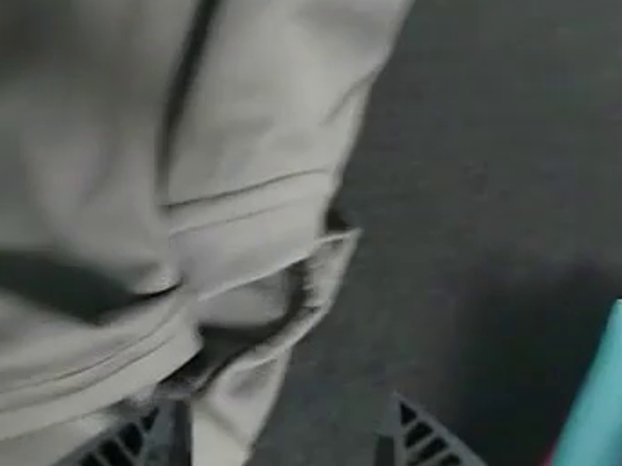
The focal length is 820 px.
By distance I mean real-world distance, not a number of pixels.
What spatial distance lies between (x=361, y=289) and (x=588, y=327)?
0.262 feet

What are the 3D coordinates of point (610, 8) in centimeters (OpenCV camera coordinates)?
(10.3, -7.8, 31.0)

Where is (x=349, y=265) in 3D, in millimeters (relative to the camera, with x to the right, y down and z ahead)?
(13, 11, 282)

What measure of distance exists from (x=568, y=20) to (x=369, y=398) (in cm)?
14.9

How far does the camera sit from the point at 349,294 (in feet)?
0.92

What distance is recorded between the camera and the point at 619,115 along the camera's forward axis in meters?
0.31

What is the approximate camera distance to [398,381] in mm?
281

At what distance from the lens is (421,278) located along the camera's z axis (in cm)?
28.6

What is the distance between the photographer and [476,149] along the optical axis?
0.29 metres

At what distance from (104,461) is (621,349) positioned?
20.4cm

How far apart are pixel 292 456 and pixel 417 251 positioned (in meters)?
0.08

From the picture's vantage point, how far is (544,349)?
0.956ft

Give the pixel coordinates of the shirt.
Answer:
(11, 198)

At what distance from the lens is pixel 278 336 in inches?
10.58

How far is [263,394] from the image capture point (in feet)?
0.88
